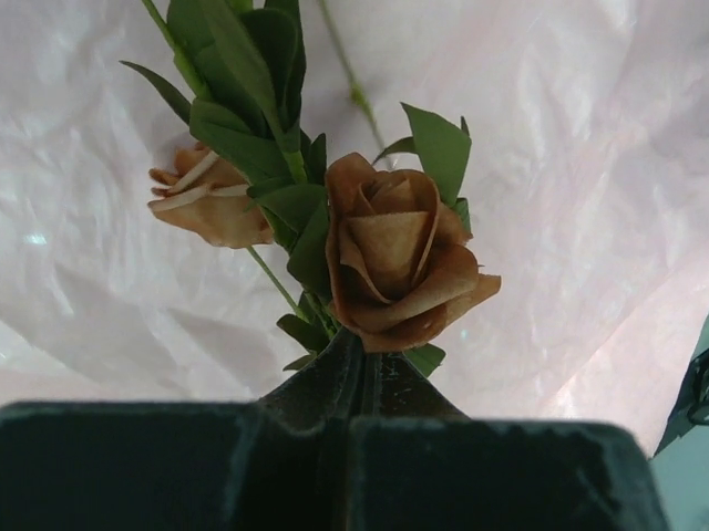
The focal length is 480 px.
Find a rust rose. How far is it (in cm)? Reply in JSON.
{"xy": [408, 282], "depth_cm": 10.8}
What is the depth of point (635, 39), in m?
0.269
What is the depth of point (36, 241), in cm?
17.2
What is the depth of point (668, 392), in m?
0.461
